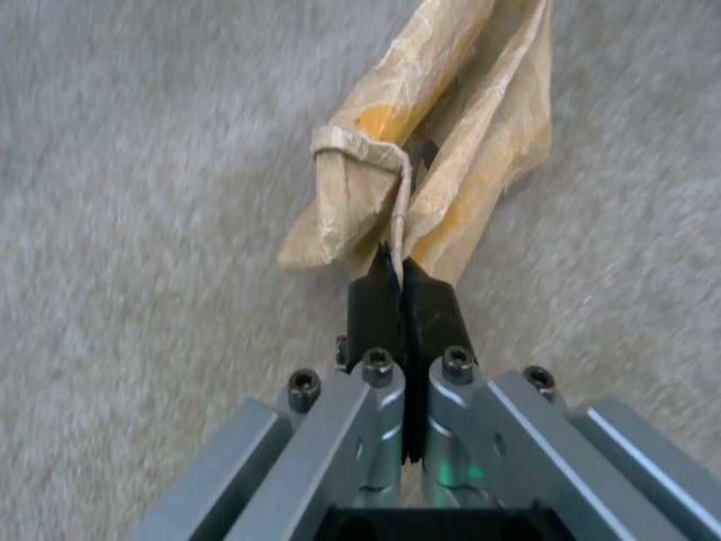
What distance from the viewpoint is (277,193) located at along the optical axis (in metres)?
0.20

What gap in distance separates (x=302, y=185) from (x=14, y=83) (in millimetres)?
166

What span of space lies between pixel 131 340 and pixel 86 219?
56 millimetres

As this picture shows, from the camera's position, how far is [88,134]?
0.661 ft

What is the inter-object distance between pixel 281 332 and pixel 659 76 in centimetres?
26.8

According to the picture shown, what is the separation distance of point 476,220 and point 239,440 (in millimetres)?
126

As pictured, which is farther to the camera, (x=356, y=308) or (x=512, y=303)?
(x=512, y=303)

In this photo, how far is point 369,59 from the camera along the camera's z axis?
223 mm

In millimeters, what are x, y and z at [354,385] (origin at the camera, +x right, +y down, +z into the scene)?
(-2, 19, 83)

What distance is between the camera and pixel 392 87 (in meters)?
0.14

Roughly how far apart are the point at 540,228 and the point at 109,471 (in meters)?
0.25

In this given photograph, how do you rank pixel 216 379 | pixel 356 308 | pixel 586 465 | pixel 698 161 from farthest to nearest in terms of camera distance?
pixel 698 161, pixel 216 379, pixel 356 308, pixel 586 465

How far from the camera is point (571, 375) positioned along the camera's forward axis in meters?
0.20

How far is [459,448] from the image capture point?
0.09 metres

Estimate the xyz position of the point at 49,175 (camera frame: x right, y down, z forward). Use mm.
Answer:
(-168, -39, 195)

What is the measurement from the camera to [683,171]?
0.744ft

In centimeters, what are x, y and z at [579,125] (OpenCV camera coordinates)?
(13.7, -6.9, 22.7)

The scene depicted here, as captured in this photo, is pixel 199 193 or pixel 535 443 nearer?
pixel 535 443

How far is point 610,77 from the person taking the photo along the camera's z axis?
0.23 meters

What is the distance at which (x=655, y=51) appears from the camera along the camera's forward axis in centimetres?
23.9

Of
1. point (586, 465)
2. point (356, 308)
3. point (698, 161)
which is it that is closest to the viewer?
point (586, 465)

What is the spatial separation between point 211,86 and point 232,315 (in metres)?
0.10

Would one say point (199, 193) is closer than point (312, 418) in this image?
No
